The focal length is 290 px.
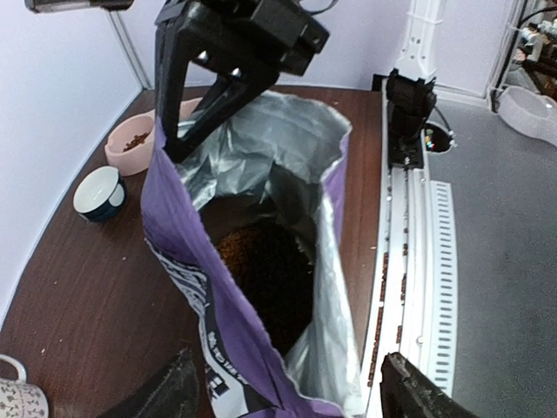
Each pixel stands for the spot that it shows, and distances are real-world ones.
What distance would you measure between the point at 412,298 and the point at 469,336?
10.3 cm

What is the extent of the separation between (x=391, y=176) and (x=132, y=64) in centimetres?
81.3

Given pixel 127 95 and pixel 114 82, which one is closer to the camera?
pixel 114 82

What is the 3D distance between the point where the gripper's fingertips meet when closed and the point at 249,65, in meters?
0.140

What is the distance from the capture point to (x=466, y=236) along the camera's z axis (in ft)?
1.355

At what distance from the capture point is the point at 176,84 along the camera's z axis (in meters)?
0.128

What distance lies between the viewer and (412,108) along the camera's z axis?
44.0cm

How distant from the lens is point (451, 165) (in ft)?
1.622

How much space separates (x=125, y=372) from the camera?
35.2 cm

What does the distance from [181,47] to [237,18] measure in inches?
1.14

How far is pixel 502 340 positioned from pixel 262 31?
460 mm

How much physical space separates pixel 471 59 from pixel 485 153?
25.1cm

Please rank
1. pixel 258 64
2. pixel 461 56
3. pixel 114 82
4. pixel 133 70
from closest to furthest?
pixel 258 64
pixel 461 56
pixel 114 82
pixel 133 70

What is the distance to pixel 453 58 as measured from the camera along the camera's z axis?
1.804 ft

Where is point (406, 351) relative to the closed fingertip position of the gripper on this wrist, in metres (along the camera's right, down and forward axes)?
(0.158, 0.123, 0.245)

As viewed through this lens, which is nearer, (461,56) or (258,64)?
(258,64)

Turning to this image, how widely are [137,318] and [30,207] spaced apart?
1.373 feet

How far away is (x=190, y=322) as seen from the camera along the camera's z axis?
391mm

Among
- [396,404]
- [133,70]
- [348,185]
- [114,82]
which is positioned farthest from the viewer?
[133,70]

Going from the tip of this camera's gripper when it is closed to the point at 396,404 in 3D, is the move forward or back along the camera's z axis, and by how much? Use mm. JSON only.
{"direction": "back", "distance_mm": 28}

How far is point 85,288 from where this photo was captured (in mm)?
434

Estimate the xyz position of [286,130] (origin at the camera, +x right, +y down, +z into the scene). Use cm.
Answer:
(0.0, -5.8, 18.9)

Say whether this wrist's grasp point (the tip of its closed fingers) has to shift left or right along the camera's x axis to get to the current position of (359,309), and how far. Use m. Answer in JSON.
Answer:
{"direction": "right", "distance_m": 0.099}

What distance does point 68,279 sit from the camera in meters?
0.448

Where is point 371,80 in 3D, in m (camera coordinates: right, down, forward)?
(0.218, -0.352, 0.675)

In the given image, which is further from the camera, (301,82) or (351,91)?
(301,82)

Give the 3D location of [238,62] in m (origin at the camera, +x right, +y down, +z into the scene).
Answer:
(-0.024, -0.079, 0.133)
